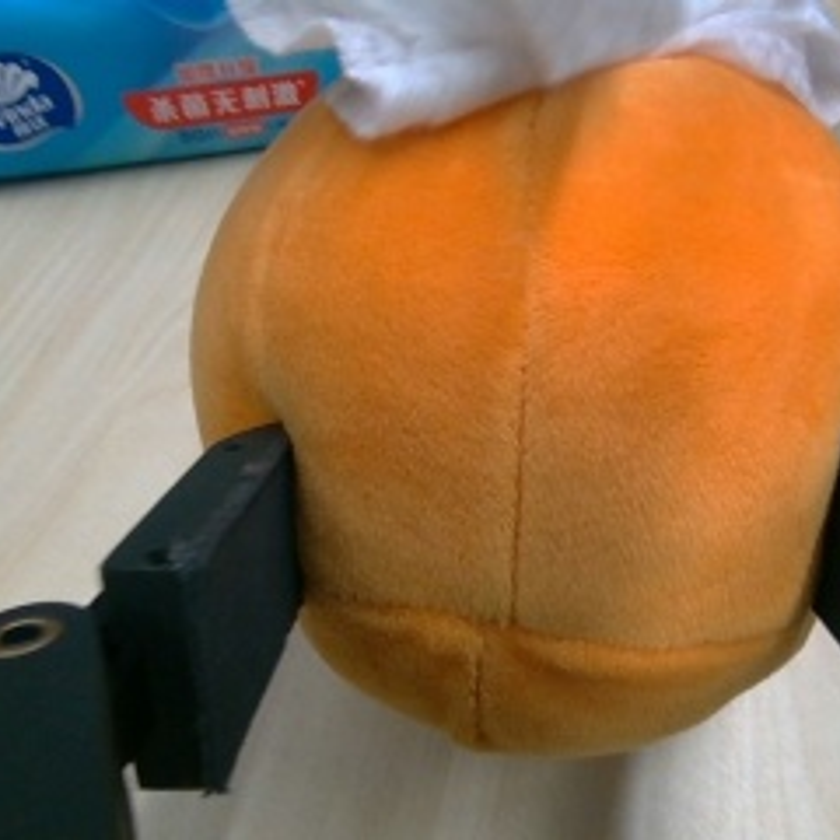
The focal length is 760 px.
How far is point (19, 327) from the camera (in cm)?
22.3
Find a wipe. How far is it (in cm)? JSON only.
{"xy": [442, 57], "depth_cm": 7.8}
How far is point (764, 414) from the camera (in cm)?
7.4
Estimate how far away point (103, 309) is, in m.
0.23
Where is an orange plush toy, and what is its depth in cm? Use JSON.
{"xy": [561, 313], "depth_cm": 7.2}
